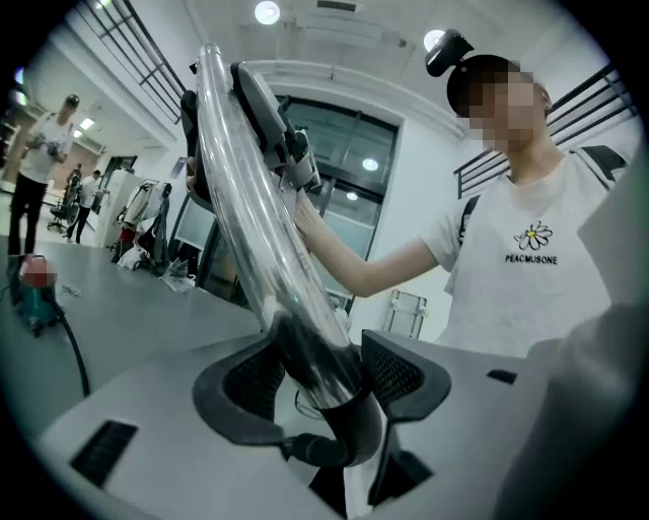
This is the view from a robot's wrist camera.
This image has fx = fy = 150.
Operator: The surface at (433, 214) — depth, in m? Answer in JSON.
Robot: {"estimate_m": 2.20}
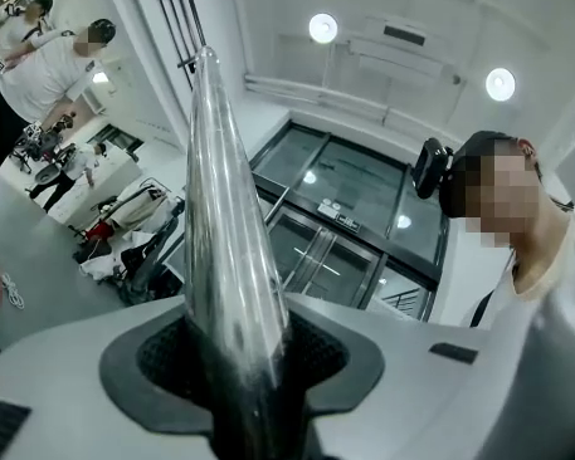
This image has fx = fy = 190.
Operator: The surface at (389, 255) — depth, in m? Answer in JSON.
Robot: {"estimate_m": 2.61}
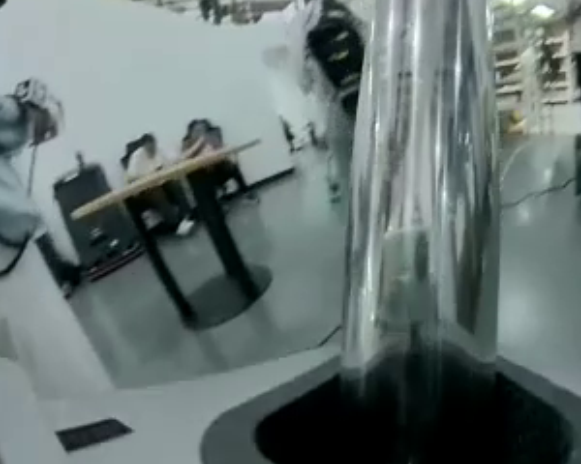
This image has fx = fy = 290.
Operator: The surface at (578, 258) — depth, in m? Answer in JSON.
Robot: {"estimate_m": 0.81}
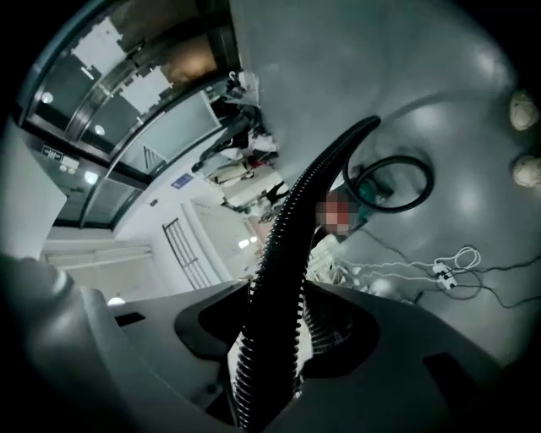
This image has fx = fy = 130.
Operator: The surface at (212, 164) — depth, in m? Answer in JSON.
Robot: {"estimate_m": 2.02}
